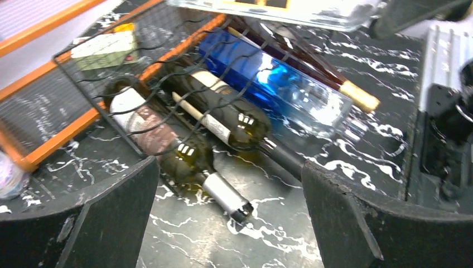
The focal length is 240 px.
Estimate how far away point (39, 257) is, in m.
0.06
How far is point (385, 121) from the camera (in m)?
0.42
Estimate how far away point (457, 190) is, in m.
0.36
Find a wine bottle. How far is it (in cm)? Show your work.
Location: (186, 163)
Edge pixels: (161, 167), (195, 132)
Size in the image = sqrt((195 - 161)^2 + (167 - 132)^2) = 49 px
Actual size: about 6.5 cm
Depth = focal length * actual size / size in the image = 240 * 6.5 / 49 = 31.8 cm
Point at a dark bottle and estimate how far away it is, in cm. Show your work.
Location: (237, 122)
Edge pixels: (219, 138), (248, 101)
Size in the image = sqrt((248 - 219)^2 + (138 - 101)^2) = 47 px
Actual size: about 6.8 cm
Depth = focal length * actual size / size in the image = 240 * 6.8 / 47 = 34.7 cm
